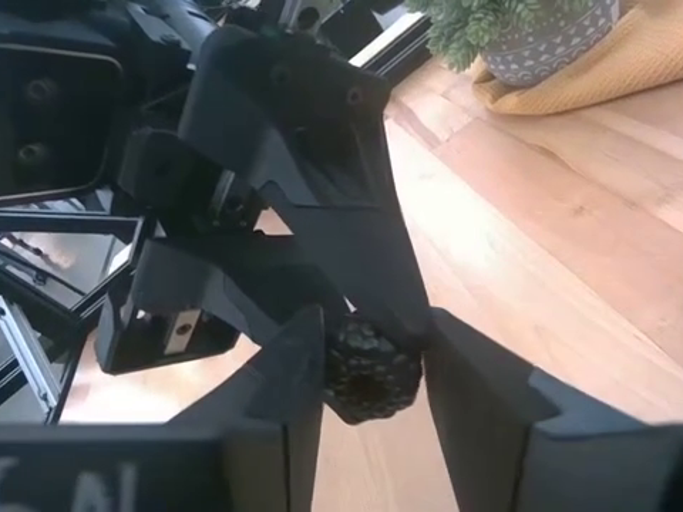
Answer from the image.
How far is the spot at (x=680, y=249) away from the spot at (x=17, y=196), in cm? Best guess: 26.0 centimeters.
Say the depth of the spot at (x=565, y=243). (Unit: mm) Roughly 250 millimeters from the viewpoint.
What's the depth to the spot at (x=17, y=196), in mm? About 122 millimeters.
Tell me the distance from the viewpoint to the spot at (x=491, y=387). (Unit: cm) 7.2 centimeters, roughly.
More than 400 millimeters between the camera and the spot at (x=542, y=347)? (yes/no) no
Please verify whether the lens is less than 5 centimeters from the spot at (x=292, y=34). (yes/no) no
